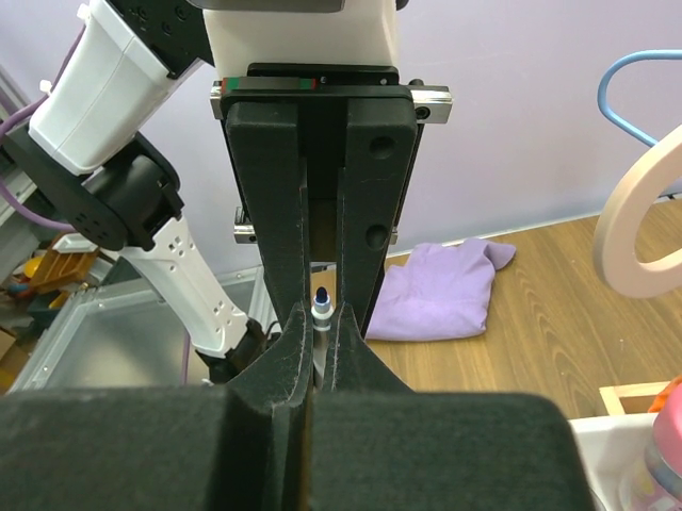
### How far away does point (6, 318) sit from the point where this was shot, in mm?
2016 millimeters from the camera.

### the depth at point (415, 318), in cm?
The depth is 63.4 centimeters.

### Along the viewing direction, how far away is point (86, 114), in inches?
11.5 inches or so.

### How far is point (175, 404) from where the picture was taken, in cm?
About 3.3 centimeters.

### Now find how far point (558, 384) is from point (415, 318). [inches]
Somewhere around 8.2 inches.

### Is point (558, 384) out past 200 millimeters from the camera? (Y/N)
Y.

